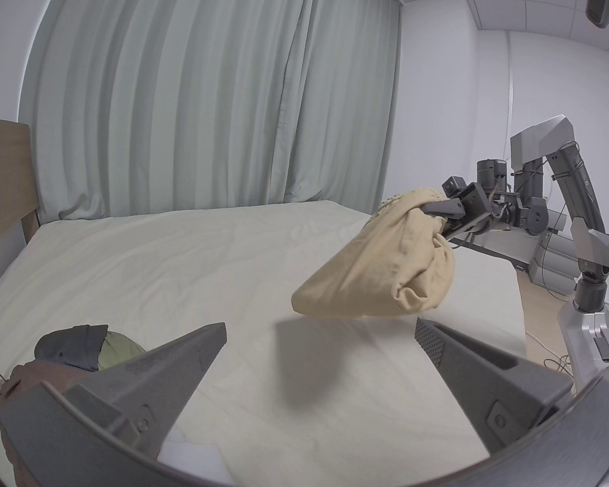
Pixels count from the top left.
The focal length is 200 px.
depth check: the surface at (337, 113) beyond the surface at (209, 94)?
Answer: Yes.
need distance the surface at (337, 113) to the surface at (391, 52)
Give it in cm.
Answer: Roughly 115.3 centimeters.
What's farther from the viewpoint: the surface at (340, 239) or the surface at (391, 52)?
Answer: The surface at (391, 52).
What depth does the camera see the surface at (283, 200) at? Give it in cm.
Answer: Roughly 150.6 centimeters.
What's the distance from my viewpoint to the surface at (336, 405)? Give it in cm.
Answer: Roughly 25.9 centimeters.
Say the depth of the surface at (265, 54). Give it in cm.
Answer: Roughly 92.0 centimeters.
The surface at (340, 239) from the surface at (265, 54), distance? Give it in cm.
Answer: Roughly 119.3 centimeters.
